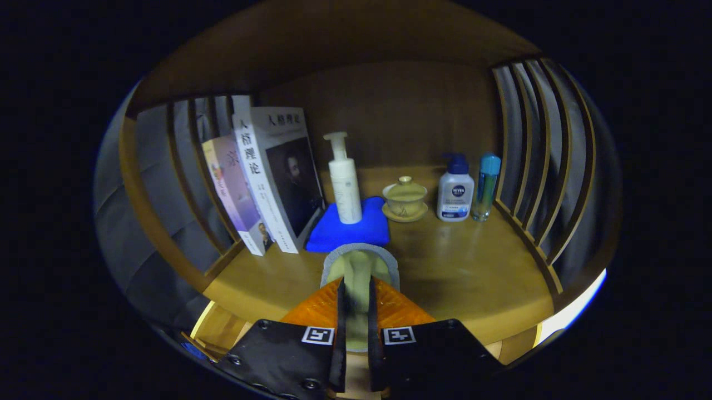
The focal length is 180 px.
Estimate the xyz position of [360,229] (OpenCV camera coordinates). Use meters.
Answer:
(-0.001, 0.042, 0.296)

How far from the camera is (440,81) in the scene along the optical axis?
0.24m

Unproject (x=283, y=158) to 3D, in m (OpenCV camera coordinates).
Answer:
(-0.119, -0.087, 0.257)

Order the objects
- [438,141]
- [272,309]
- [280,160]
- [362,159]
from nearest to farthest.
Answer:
[272,309] < [280,160] < [438,141] < [362,159]

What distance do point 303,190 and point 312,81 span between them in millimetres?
276

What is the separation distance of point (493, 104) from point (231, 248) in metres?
0.62

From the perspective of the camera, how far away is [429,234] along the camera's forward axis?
0.953 ft

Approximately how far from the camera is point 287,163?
26.7 centimetres

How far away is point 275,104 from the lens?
324mm

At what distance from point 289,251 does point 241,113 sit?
0.26 m

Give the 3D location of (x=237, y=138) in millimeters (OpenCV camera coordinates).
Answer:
(-169, -108, 191)

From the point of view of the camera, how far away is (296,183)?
0.962ft

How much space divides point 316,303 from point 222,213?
289mm

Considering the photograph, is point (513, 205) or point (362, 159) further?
point (362, 159)

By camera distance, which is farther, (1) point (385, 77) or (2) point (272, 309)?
(1) point (385, 77)

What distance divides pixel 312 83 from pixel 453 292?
0.49 m

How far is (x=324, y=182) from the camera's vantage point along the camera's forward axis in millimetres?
409

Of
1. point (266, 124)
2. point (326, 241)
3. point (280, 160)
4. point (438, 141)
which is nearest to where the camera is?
point (266, 124)

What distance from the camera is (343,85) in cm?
28.7

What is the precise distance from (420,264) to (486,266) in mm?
100

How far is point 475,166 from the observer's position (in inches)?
12.65

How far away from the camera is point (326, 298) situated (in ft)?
0.34

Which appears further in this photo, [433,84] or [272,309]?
[433,84]
